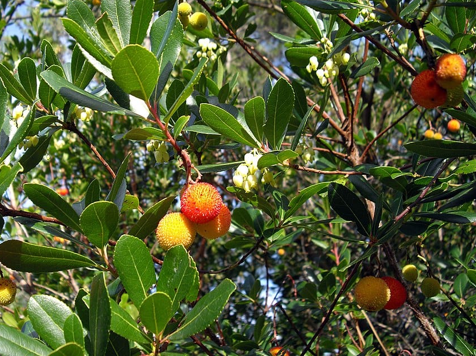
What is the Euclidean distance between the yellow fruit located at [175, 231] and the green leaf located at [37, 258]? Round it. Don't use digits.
three inches
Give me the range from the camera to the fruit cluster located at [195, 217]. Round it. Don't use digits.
fifteen inches
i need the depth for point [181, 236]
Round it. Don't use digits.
fifteen inches
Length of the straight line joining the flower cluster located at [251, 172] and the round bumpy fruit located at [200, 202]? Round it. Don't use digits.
two inches
